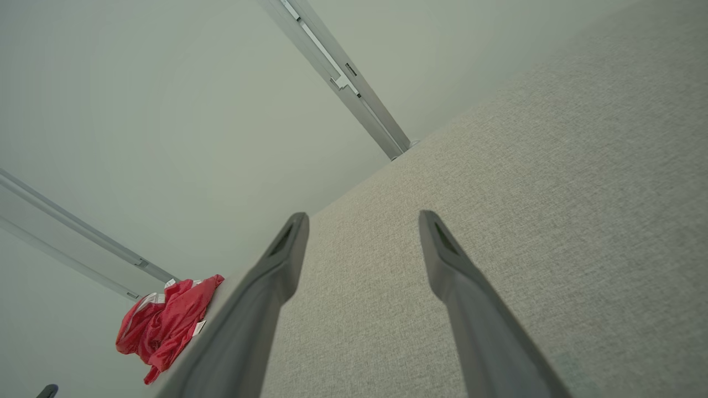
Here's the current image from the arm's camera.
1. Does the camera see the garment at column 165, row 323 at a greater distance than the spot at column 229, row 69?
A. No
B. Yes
A
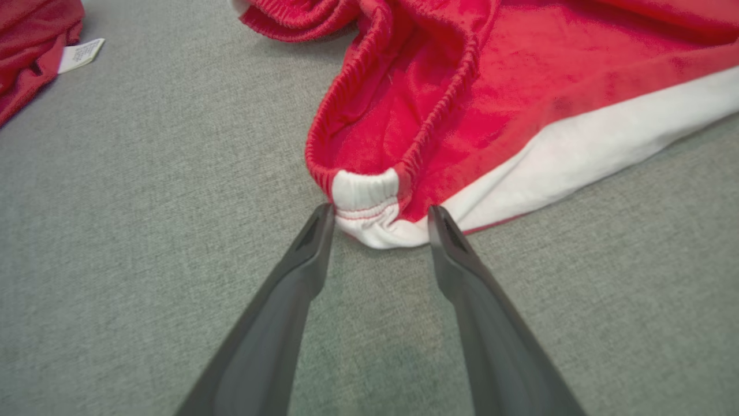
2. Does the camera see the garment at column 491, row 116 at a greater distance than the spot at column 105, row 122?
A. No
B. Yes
A
